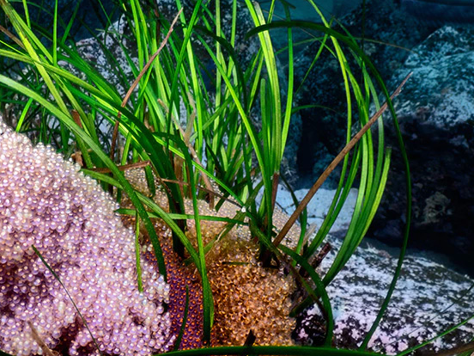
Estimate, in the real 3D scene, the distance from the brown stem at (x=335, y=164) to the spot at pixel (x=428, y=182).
approx 30.8 cm

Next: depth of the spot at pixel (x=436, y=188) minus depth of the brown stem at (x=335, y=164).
Roughly 26.6 cm farther from the camera.

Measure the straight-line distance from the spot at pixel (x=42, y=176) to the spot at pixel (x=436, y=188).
They're about 40.2 cm apart.

